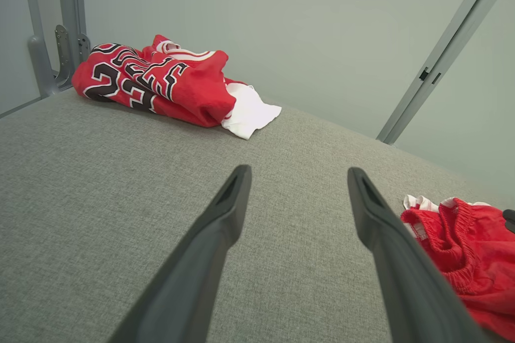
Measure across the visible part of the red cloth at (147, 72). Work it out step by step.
True size ≈ 16.3 cm
Opposite edges: (88, 58), (227, 91)
Apparent size = sqrt((227 - 88)^2 + (91 - 58)^2) = 143 px
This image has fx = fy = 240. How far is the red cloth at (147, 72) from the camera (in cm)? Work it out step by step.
Depth = focal length * true size / apparent size = 240 * 16.3 / 143 = 27.4 cm
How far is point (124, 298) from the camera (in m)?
0.15
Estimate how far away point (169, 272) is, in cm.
6.2
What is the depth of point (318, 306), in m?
0.19
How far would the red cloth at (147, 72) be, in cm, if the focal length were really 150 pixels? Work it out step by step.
Depth = focal length * true size / apparent size = 150 * 16.3 / 143 = 17.1 cm
